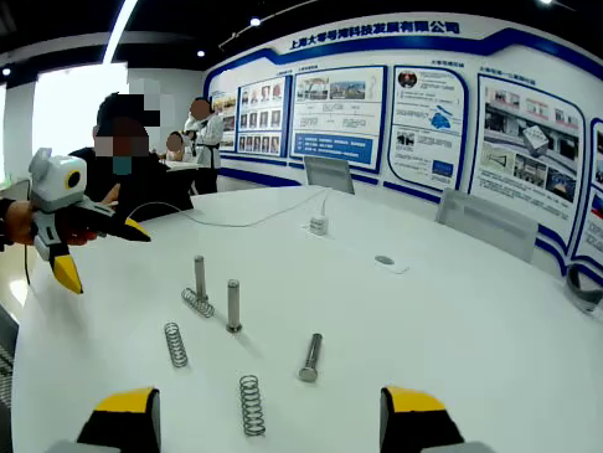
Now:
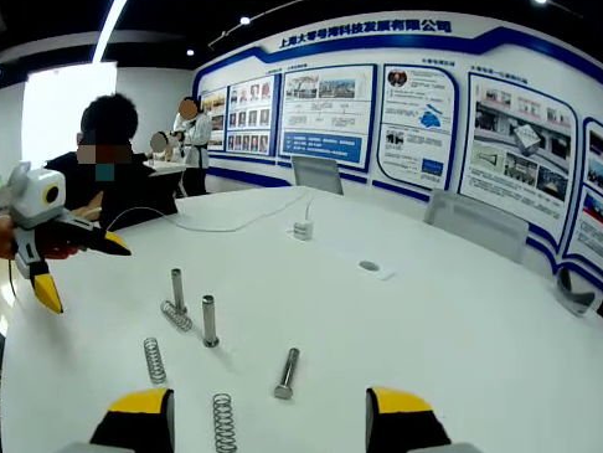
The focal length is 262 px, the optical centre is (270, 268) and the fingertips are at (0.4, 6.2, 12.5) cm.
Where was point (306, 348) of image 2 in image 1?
[327, 334]
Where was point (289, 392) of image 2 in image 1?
[314, 375]
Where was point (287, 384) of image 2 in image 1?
[312, 366]
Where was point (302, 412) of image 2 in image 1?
[325, 396]
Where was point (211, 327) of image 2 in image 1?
[235, 312]
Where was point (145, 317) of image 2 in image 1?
[165, 303]
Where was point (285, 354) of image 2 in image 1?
[309, 339]
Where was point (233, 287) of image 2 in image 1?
[253, 277]
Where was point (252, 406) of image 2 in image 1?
[277, 389]
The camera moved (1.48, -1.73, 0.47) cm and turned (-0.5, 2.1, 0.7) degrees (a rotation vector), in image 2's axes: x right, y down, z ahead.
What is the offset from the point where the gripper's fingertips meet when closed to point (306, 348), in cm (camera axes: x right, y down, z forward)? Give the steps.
In image 1: (327, 334)
Lens distortion: small
With the camera's turn undone = (327, 334) rotated by (0.5, -2.1, -0.7) degrees = (318, 330)
Shift in y = 330 - 348 = -18 px
Pixels from centre = 330 - 268 = 62 px
Depth = (focal length × move down - pixels from centre × move ahead) / shift = (262 × (-1.73) - 62 × 0.47) / (-18) = (-453.26 - 29.14) / (-18) = -482.4 / (-18) = 26.8 cm
Right of the camera ≈ 3.8 cm
Down from the camera ≈ 8.5 cm
Offset = (right, down, depth) - fingertips = (3.8, 8.5, 26.8) - (0.4, 6.2, 12.5) = (3.4, 2.3, 14.3) cm
Between the fingers? no
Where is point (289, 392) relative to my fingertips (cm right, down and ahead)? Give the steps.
In image 1: (314, 375)
Lens distortion: too large to triangulate
Depth ≈ 20.9 cm
Right of the camera ≈ 1.6 cm
Down from the camera ≈ 10.8 cm
Offset = (right, down, depth) - fingertips = (1.6, 10.8, 20.9) - (0.4, 6.2, 12.5) = (1.2, 4.6, 8.4) cm
Between the fingers? no
